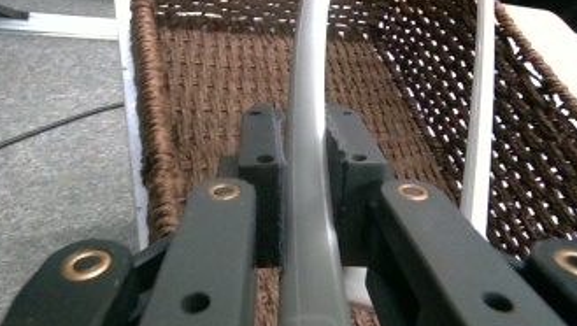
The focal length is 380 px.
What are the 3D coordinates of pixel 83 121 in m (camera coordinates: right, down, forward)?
(-0.553, -0.111, 1.007)

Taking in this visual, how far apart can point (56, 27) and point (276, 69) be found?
1.144 metres

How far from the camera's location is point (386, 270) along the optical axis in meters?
0.083

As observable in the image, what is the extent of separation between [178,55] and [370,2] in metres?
0.211

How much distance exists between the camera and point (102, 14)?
1.275 metres

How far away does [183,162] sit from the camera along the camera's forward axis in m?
0.260

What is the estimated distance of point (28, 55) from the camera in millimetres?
1079

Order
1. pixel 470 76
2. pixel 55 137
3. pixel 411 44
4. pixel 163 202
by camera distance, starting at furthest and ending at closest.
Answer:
1. pixel 55 137
2. pixel 411 44
3. pixel 470 76
4. pixel 163 202

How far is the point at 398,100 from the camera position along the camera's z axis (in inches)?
15.12

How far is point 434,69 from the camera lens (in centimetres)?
35.6

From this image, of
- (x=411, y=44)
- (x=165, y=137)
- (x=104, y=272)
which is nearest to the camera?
(x=104, y=272)

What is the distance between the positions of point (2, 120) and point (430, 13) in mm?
1033

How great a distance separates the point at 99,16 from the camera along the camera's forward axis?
4.149ft

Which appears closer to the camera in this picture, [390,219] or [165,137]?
[390,219]

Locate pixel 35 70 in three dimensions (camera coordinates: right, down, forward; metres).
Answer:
(-0.718, -0.262, 1.056)

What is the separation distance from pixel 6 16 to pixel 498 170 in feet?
4.516

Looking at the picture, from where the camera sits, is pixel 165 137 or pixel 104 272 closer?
pixel 104 272

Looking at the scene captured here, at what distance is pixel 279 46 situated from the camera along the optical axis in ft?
1.212

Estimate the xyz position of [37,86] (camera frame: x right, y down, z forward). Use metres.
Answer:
(-0.694, -0.211, 1.027)

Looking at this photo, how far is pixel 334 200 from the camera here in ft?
0.303

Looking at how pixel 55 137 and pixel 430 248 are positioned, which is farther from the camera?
pixel 55 137

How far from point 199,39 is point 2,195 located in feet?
2.525

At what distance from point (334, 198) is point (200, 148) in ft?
0.639
